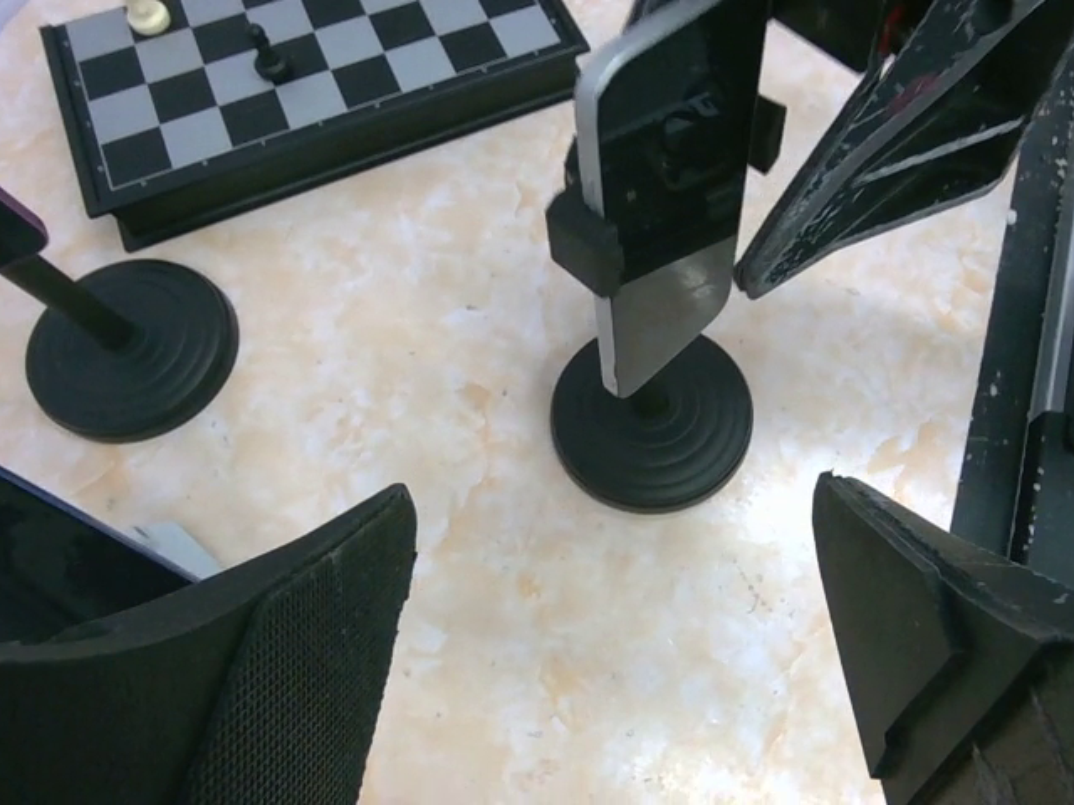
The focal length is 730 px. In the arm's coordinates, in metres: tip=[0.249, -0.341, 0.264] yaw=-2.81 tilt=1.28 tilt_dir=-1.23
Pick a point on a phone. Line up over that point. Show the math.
Phone: at (17, 569)
Spot straight below the gripper: (626, 630)
Gap right in the image ≈ -0.221 m
Gap up in the image ≈ 0.005 m
Image right, in the arm's axes = (cos(yaw), sin(yaw)) = (cos(-2.81), sin(-2.81)) = (-0.946, -0.326)
Image up, in the arm's axes = (-sin(yaw), cos(yaw)) = (0.326, -0.946)
Move = gap right × image right + gap up × image up = -0.221 × (-0.946, -0.326) + 0.005 × (0.326, -0.946) = (0.211, 0.067) m
Goal = tip + move = (0.249, -0.341) + (0.211, 0.067) = (0.460, -0.274) m
Distance to move = √(0.211² + 0.067²) = 0.221 m
Lined up before the move (within 0.02 m)? 0.221 ≥ 0.02, so no
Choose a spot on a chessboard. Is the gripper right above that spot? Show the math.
Chessboard: at (200, 141)
Spot straight below the gripper: (626, 630)
Gap right in the image ≈ -0.258 m
Gap up in the image ≈ 0.274 m
Image right, in the arm's axes = (cos(yaw), sin(yaw)) = (cos(-2.81), sin(-2.81)) = (-0.946, -0.326)
Image up, in the arm's axes = (-sin(yaw), cos(yaw)) = (0.326, -0.946)
Move = gap right × image right + gap up × image up = -0.258 × (-0.946, -0.326) + 0.274 × (0.326, -0.946) = (0.333, -0.175) m
Goal = tip + move = (0.249, -0.341) + (0.333, -0.175) = (0.582, -0.516) m
Distance to move = √(0.333² + (-0.175)²) = 0.376 m
Lined up (within 0.02 m)? 0.376 ≥ 0.02, so no
